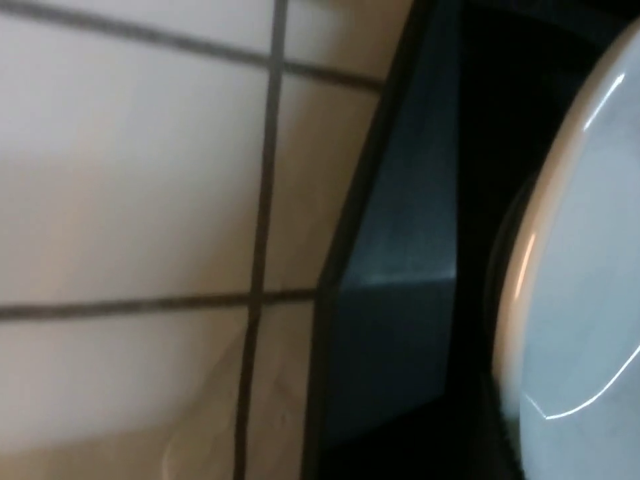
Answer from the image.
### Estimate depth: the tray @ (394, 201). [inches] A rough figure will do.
4

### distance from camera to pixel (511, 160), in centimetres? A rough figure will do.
13

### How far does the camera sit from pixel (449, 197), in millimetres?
103

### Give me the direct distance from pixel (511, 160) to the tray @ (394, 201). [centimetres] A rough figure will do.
4

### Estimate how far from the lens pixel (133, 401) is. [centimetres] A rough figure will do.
12

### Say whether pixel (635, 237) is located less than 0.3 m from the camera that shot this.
yes

